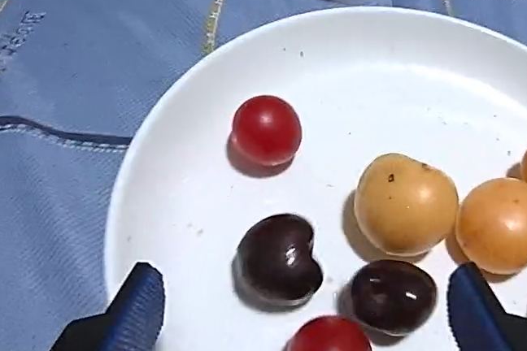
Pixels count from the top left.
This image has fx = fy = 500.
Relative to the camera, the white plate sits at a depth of 10 inches.
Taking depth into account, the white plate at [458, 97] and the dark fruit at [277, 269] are 6 inches apart.
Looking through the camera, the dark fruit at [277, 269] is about 7 inches away.
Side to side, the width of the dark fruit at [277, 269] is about 1 inch.
